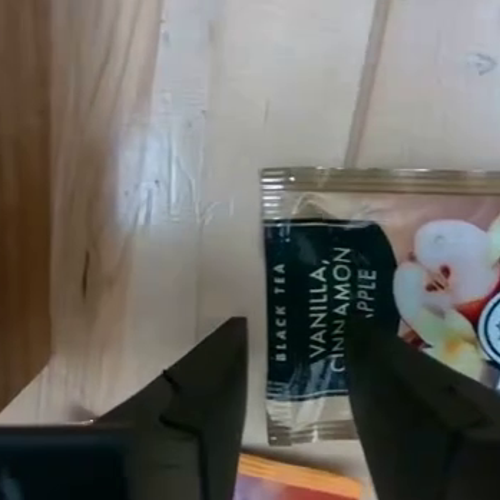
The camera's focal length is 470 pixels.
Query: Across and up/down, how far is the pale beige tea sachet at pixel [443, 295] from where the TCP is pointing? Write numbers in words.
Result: Right three centimetres, then up one centimetre
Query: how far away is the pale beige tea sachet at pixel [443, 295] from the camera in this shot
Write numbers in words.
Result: Ten centimetres
